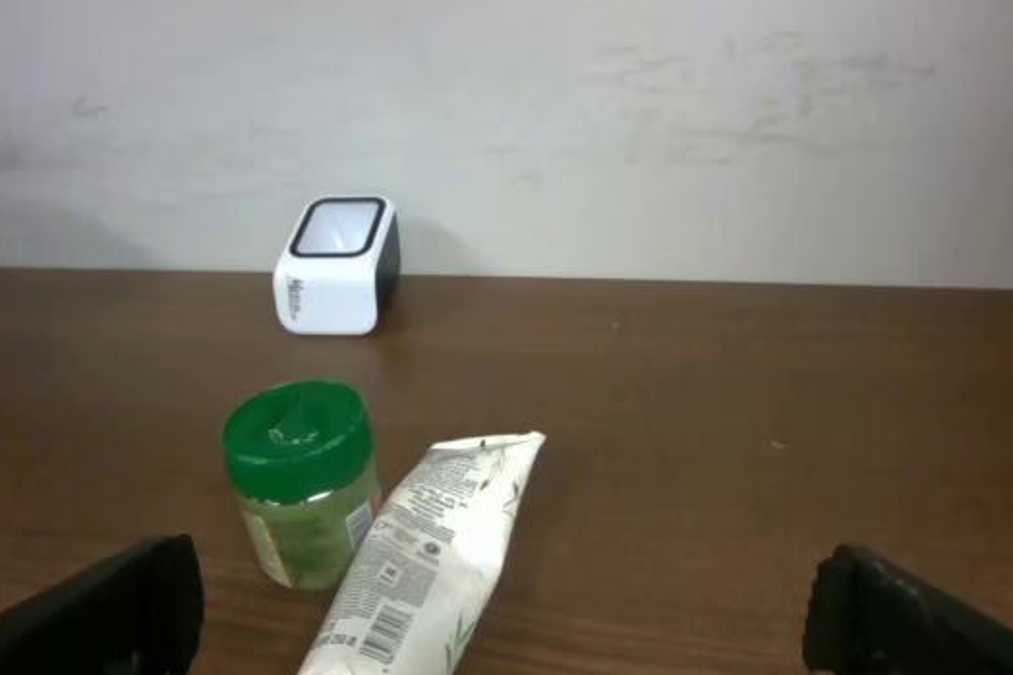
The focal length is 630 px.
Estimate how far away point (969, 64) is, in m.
0.48
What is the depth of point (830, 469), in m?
0.37
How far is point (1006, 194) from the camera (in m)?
0.52
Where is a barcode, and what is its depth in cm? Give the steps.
Position in the image: (391, 625)
Endpoints: (375, 658), (395, 612)
Size in the image = sqrt((395 - 375)^2 + (658 - 612)^2) = 50 px
Actual size: about 1.9 cm
Distance = focal length * actual size / size in the image = 630 * 1.9 / 50 = 23.9 cm
